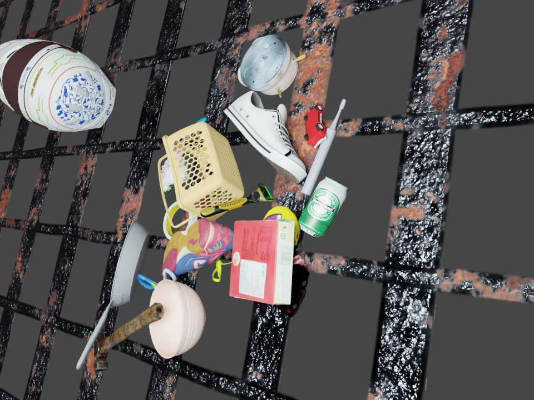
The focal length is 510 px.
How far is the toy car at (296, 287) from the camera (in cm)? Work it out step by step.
Edge pixels: (304, 266), (286, 315)
Real size ≈ 9.0 cm
Size in pixels = √((304 − 286)² + (315 − 266)²) = 52 px
Distance from the camera = focal length × real size / size in pixels = 510 × 9.0 / 52 = 88.3 cm
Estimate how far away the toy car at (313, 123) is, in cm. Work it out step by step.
Edge pixels: (316, 103), (314, 148)
Real size ≈ 8.3 cm
Size in pixels = √((316 − 314)² + (148 − 103)²) = 45 px
Distance from the camera = focal length × real size / size in pixels = 510 × 8.3 / 45 = 94.1 cm
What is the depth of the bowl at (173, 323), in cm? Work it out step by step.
Edge pixels: (170, 279), (170, 358)
Real size ≈ 15.8 cm
Size in pixels = 358 − 279 = 79 px
Distance from the camera = focal length × real size / size in pixels = 510 × 15.8 / 79 = 102.0 cm
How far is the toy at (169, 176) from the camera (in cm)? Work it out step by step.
Edge pixels: (181, 150), (164, 192)
Real size ≈ 10.6 cm
Size in pixels = √((181 − 164)² + (192 − 150)²) = 45 px
Distance from the camera = focal length × real size / size in pixels = 510 × 10.6 / 45 = 120.1 cm
